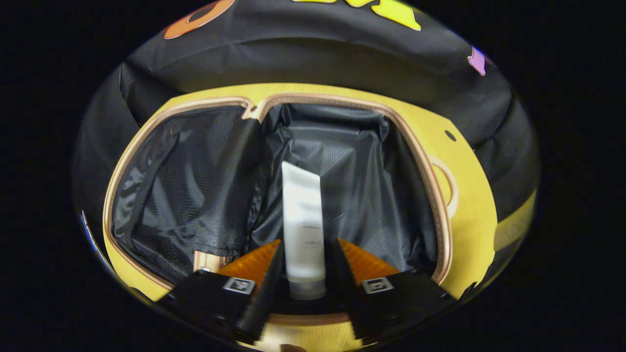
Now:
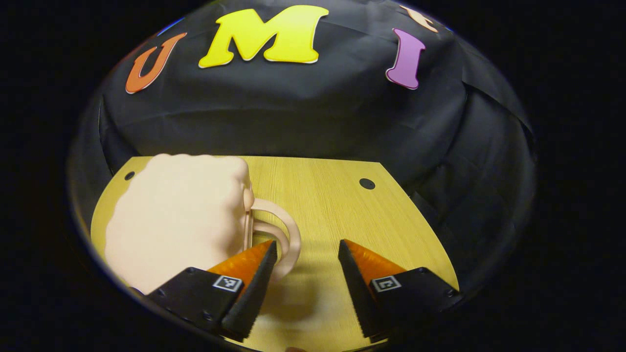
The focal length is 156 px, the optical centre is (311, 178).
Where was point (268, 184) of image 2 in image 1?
hidden
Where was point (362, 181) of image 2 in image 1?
[446, 132]
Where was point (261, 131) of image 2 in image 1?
[369, 68]
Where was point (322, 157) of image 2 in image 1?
[411, 104]
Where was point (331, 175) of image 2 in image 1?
[423, 121]
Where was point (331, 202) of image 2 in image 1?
[433, 145]
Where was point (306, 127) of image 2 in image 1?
[408, 75]
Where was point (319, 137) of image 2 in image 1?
[415, 86]
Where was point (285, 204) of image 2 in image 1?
hidden
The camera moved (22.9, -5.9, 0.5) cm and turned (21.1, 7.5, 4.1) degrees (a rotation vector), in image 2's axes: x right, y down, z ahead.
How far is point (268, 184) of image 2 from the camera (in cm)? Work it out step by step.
Same point in image 1: hidden, so can't triangulate
Depth by eye: about 38.4 cm
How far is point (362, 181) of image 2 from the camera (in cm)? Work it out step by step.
Same point in image 1: (446, 132)
Lens distortion: too large to triangulate
Depth by eye: about 45.9 cm
